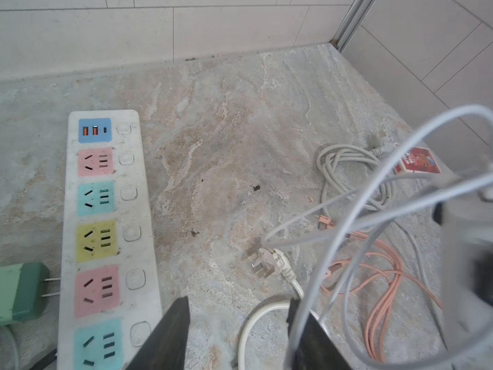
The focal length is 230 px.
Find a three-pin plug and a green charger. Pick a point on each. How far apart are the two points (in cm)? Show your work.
Three-pin plug: at (265, 264), depth: about 27.1 cm
Green charger: at (7, 297), depth: about 18.6 cm
Offset in the image plane: about 22.0 cm
Depth offset = 27.1 - 18.6 = 8.5 cm
Distance = sqrt(offset in the image plane^2 + depth offset^2) = sqrt(22.0^2 + 8.5^2) = 23.6 cm
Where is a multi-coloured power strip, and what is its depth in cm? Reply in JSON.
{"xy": [106, 243], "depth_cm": 22.2}
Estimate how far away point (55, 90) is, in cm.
32.5
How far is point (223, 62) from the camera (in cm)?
45.0
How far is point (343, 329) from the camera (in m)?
0.27
